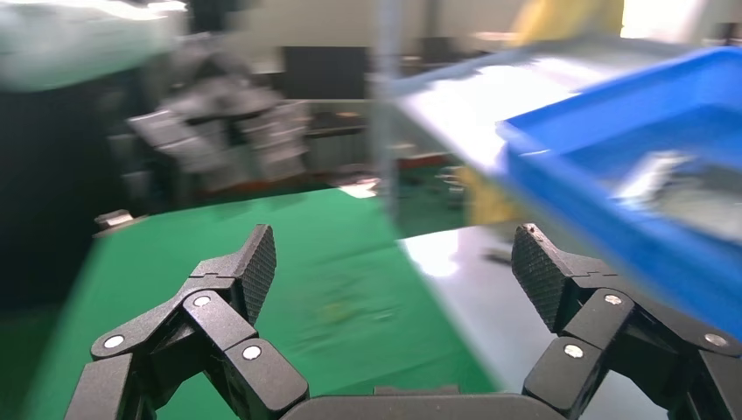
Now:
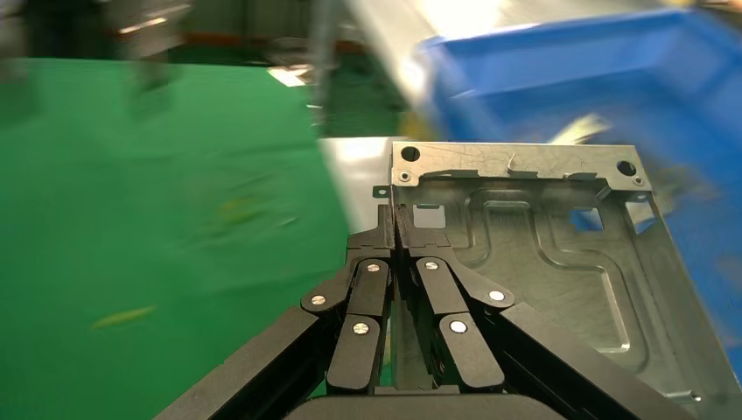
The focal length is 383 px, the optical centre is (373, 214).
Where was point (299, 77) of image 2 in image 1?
[369, 190]
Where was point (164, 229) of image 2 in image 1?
hidden
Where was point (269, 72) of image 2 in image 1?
[341, 189]
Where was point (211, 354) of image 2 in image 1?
out of view
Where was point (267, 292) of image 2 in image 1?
hidden
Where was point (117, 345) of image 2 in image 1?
out of view
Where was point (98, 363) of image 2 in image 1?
out of view
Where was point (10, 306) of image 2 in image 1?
out of view
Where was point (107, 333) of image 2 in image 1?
out of view
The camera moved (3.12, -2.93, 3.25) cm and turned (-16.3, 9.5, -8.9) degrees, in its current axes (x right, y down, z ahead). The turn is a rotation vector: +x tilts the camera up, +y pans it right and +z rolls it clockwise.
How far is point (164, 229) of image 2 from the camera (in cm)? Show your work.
Same point in image 1: hidden, so can't triangulate
Depth ≈ 51.4 cm
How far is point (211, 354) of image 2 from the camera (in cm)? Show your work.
Same point in image 1: out of view, so can't triangulate
Depth ≈ 42.8 cm
